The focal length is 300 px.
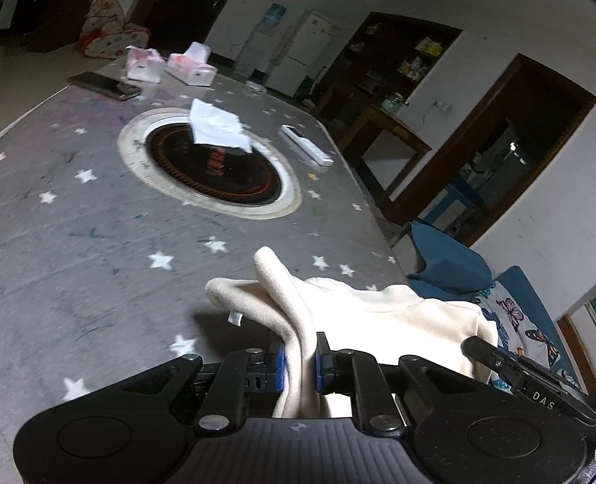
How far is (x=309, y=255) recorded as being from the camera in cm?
38.2

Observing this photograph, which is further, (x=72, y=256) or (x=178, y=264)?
(x=178, y=264)

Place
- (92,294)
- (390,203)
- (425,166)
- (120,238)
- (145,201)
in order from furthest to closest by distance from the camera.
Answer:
(390,203) > (425,166) > (145,201) > (120,238) > (92,294)

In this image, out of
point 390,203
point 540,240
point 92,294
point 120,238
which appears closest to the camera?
point 92,294

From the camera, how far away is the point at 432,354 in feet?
0.664

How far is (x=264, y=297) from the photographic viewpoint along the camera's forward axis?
0.526 ft

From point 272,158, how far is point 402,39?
3751 millimetres

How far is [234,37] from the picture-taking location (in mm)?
3625

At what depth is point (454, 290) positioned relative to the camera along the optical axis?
1331 millimetres

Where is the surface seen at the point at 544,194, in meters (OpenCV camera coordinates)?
(1.552, -0.346, 1.357)

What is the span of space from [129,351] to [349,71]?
460.5cm

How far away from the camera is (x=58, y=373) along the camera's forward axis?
13.3cm

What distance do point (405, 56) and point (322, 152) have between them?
3.278 metres

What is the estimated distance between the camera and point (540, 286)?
1284mm

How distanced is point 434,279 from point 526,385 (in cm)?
117.0

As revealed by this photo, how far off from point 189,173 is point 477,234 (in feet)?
6.406

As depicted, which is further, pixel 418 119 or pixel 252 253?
pixel 418 119

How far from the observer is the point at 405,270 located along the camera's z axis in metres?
1.221

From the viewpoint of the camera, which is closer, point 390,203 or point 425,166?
point 425,166

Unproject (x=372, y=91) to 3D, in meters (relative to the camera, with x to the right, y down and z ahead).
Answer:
(1.057, -2.208, 3.773)

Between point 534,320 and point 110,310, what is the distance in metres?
1.718

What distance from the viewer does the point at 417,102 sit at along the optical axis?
2.511 m

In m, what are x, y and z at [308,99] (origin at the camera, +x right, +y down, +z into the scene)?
(0.158, -2.227, 4.210)
